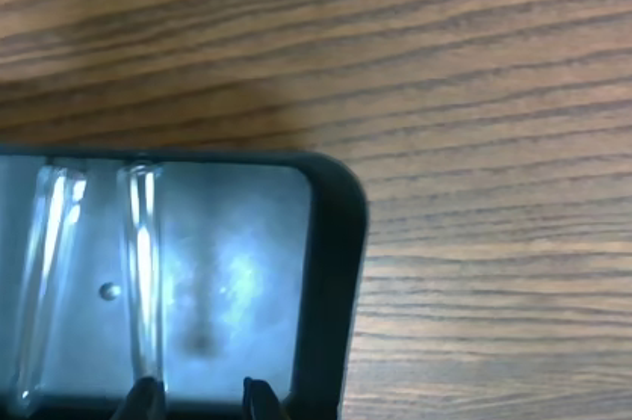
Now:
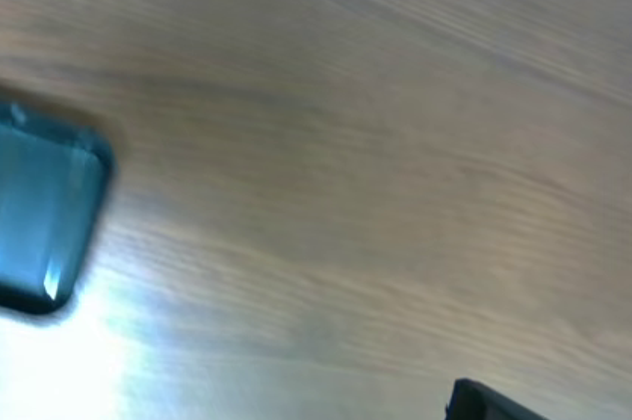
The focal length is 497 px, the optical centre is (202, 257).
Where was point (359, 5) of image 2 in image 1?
out of view
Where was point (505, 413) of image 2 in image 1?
on the gripper
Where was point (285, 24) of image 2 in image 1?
out of view
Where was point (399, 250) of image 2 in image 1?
out of view
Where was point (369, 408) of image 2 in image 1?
out of view
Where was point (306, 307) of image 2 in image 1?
out of view
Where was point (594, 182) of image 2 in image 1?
out of view
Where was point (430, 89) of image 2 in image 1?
out of view
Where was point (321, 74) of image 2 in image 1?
out of view
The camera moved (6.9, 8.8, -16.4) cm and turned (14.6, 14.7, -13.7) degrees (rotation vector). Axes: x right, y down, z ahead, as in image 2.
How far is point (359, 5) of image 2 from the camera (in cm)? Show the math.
Same point in image 1: out of view, so can't triangulate
Depth by eye ≈ 39.4 cm
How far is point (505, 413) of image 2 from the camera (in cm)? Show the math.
Same point in image 1: it moves with the camera, so can't triangulate
Depth by eye ≈ 7.9 cm
